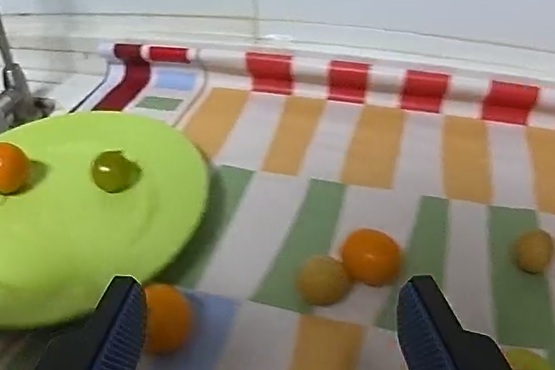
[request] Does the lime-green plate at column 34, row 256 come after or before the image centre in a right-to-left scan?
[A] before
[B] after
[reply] B
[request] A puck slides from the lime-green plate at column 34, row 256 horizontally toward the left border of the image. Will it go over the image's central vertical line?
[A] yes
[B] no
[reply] B
